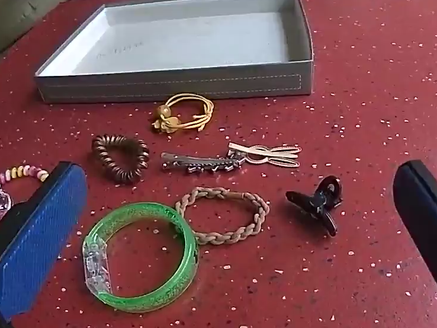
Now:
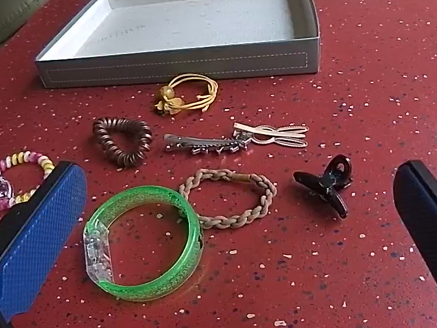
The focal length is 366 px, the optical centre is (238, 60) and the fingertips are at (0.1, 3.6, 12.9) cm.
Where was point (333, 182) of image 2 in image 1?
[324, 201]
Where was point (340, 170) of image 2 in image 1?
[331, 190]
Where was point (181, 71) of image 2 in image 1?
[178, 90]
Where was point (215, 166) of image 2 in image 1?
[210, 185]
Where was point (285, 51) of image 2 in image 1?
[280, 73]
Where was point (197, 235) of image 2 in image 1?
[193, 250]
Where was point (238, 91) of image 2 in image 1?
[234, 111]
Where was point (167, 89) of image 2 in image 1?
[164, 108]
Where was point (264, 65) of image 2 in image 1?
[259, 86]
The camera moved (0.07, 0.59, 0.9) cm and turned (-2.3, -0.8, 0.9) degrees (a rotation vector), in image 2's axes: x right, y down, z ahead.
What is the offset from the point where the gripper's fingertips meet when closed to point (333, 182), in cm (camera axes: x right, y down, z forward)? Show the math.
Same point in image 1: (324, 201)
Lens distortion: too large to triangulate
Depth by eye ≈ 20.1 cm
Right of the camera ≈ 5.6 cm
Down from the camera ≈ 7.1 cm
Offset = (right, down, depth) - fingertips = (5.6, 7.1, 20.1) - (0.1, 3.6, 12.9) = (5.5, 3.5, 7.2) cm
Would the fingertips close on that exact spot? no
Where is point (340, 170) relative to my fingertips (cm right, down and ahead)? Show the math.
Same point in image 1: (331, 190)
Lens distortion: too large to triangulate
Depth by eye ≈ 20.7 cm
Right of the camera ≈ 6.2 cm
Down from the camera ≈ 6.6 cm
Offset = (right, down, depth) - fingertips = (6.2, 6.6, 20.7) - (0.1, 3.6, 12.9) = (6.1, 3.0, 7.8) cm
Would the fingertips close on that exact spot? no
